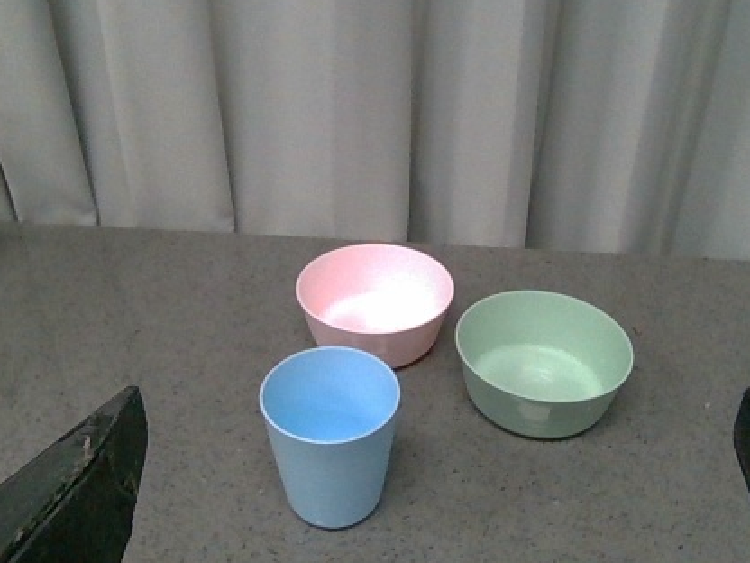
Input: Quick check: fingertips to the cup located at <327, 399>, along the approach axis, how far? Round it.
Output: 26 centimetres
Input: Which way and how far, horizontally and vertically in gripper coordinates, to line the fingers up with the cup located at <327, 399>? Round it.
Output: 3 centimetres left and 23 centimetres down
